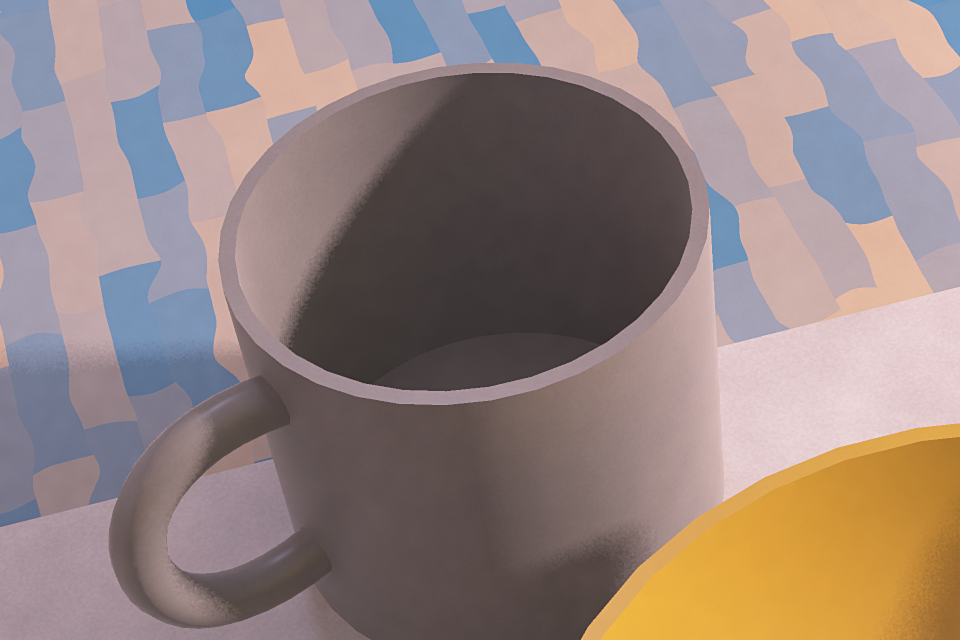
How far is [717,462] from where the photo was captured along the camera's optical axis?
0.393 metres

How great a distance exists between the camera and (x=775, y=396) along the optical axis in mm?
426

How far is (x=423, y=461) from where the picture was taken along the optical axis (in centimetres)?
34.4

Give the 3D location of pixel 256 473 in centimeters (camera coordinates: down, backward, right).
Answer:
(3.2, -42.8, -4.6)

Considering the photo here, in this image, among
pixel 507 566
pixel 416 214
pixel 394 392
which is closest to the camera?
pixel 394 392

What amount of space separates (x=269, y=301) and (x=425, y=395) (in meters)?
0.064

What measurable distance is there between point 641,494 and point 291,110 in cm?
18.3

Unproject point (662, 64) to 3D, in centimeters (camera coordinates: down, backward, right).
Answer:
(-6.2, -50.5, 4.5)

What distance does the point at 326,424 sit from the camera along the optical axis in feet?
1.139

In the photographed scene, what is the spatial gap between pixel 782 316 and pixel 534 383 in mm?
122

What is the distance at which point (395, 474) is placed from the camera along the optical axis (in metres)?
0.349

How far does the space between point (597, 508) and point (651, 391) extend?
0.96 inches

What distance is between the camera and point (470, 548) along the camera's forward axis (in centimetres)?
36.0

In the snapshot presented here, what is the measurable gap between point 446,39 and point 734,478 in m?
0.161

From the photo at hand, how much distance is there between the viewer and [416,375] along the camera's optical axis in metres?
0.437

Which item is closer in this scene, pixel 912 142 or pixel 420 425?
pixel 420 425

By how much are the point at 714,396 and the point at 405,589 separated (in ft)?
0.219

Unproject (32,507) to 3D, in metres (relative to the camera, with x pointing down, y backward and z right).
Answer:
(0.039, -0.429, -0.093)

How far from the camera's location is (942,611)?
359 millimetres

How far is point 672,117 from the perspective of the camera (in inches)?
19.32

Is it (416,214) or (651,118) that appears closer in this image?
(651,118)

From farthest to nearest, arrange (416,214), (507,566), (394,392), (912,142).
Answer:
(912,142) > (416,214) > (507,566) > (394,392)
